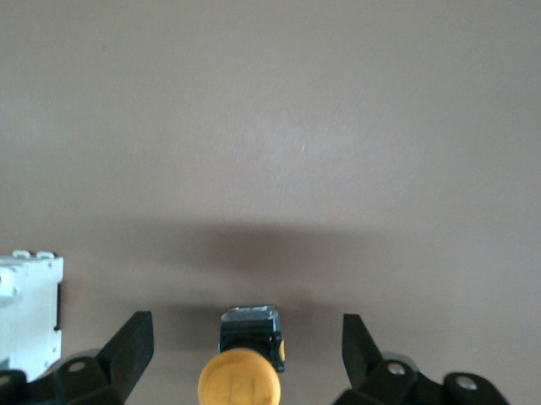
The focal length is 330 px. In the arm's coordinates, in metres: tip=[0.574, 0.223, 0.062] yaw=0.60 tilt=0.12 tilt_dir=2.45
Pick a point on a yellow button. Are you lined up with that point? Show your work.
Yellow button: pixel (243, 371)
Going straight down, the gripper lands at: (259, 289)
Offset right in the picture ~ -0.002 m
Offset up in the picture ~ -0.018 m
Picture right, in the arm's axes = (cos(yaw), sin(yaw)) = (cos(0.60), sin(0.60)) = (0.825, 0.565)
Picture up, in the arm's axes = (-sin(yaw), cos(yaw)) = (-0.565, 0.825)
Move = offset right * picture right + offset up * picture up = -0.002 * (0.825, 0.565) + (-0.018) * (-0.565, 0.825) = (0.009, -0.016) m
Goal = tip + move = (0.574, 0.223) + (0.009, -0.016) = (0.583, 0.207) m
Distance to move = sqrt(0.009**2 + (-0.016)**2) = 0.018 m
Lined up (within 0.02 m)? 0.018 < 0.02, so yes
